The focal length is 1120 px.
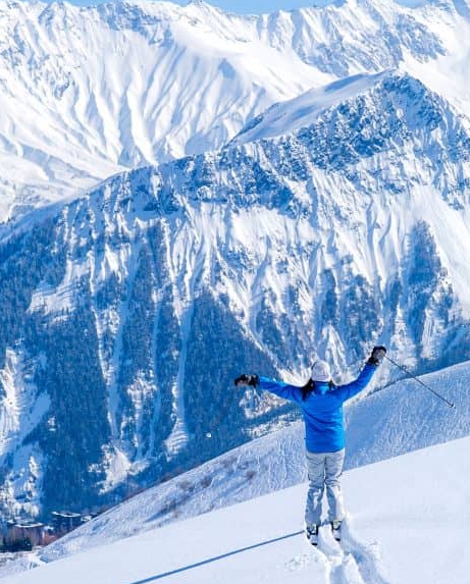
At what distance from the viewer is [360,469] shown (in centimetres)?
2719

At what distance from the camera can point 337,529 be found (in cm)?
1808

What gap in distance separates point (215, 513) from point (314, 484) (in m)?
7.49

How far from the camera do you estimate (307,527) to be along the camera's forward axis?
60.7 ft

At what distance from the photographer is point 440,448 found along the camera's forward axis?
26497 mm

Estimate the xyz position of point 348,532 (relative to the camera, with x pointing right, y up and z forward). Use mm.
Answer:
(1818, -3873, 17971)

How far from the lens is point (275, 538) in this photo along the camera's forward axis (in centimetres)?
1920

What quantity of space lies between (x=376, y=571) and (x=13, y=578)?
10.3 meters

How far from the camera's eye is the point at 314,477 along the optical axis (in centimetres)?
1877

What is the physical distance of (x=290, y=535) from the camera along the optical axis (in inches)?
756

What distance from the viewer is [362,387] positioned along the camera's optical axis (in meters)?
20.5

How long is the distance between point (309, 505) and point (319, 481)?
0.54m

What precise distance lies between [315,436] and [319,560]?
296 cm

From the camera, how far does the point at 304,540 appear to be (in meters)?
18.4

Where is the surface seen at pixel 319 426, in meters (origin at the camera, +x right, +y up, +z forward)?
(1.45, -2.32, 19.15)

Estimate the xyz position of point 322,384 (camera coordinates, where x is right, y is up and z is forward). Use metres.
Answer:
(1.48, -1.58, 18.91)
